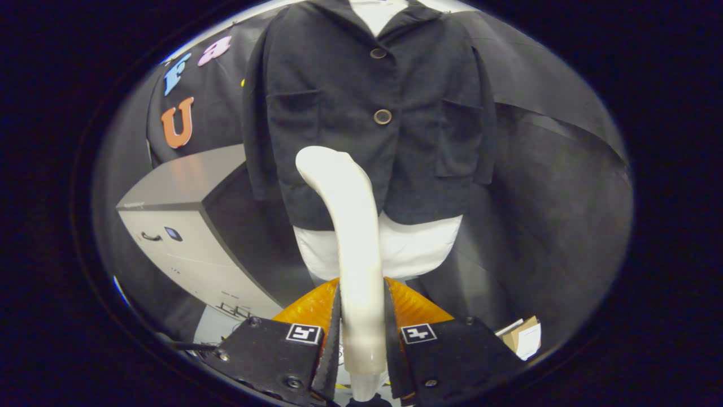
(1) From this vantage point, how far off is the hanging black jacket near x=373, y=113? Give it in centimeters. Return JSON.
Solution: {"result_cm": 20.3}
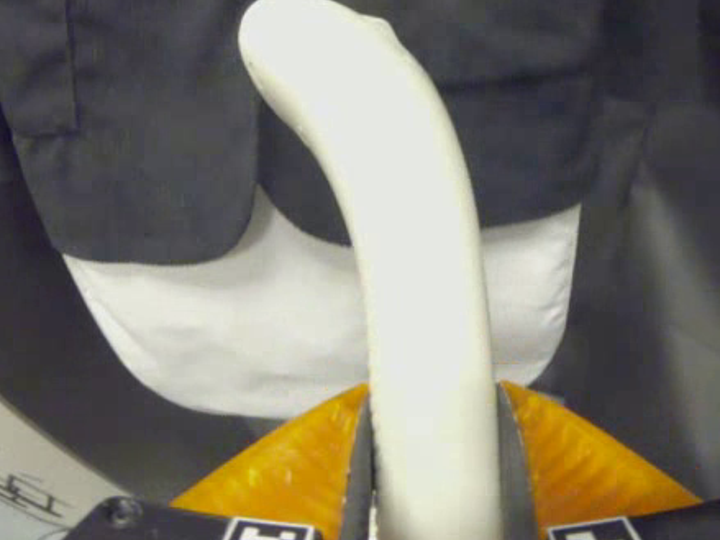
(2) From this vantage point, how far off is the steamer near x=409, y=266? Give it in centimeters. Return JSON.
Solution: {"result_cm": 12.1}
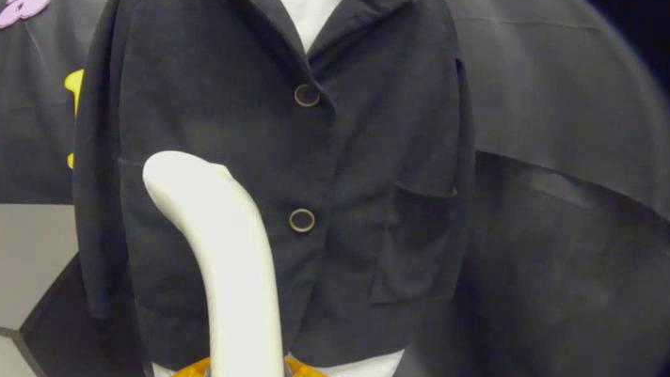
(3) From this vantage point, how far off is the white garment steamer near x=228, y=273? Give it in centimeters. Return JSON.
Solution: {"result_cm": 11.1}
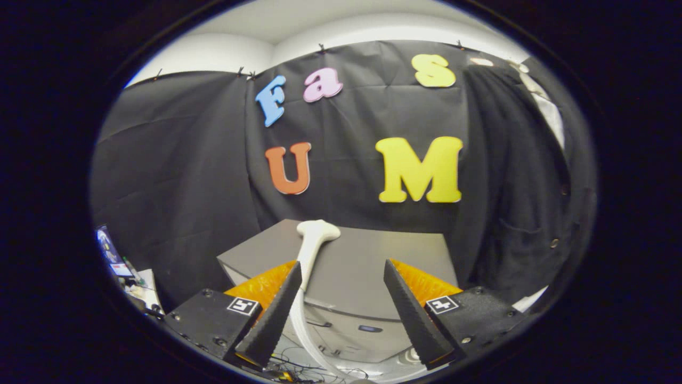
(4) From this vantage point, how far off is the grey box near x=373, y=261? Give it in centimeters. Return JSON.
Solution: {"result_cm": 33.7}
